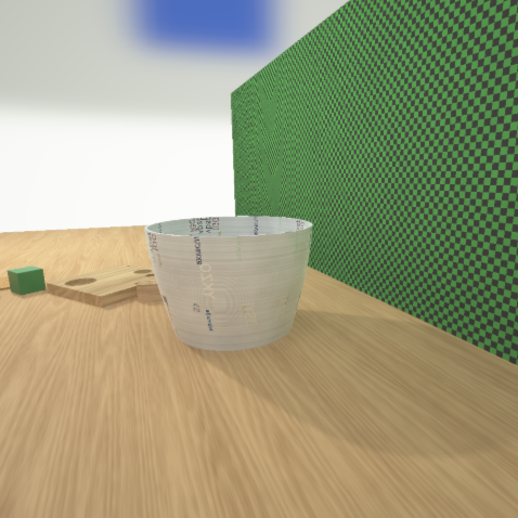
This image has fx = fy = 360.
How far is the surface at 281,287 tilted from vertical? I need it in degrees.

11°

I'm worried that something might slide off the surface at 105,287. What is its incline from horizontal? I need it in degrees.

0°

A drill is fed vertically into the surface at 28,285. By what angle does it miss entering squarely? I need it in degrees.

90°

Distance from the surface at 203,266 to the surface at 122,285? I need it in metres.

0.318 m

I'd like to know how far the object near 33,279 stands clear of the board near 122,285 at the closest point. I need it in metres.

0.025 m

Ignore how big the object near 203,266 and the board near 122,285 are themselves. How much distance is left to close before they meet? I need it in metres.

0.137 m

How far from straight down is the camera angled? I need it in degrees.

77°

